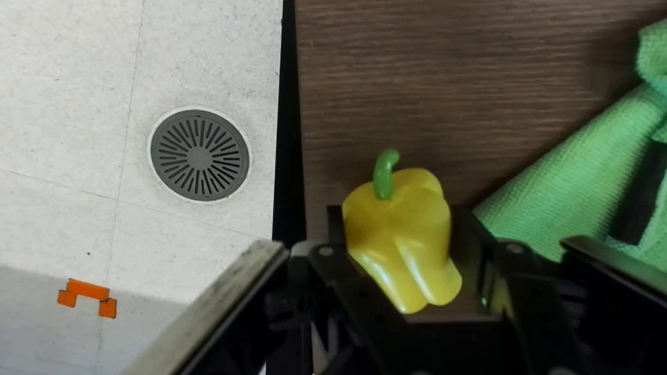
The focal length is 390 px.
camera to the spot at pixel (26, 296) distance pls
1113 millimeters.
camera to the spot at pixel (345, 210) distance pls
163 millimeters.
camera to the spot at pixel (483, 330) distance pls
93 millimeters.
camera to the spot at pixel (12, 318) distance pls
1143 millimeters.
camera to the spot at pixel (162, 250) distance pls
1054 millimeters.
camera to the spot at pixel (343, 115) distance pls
173 millimeters.
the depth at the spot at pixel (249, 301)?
101 millimeters.
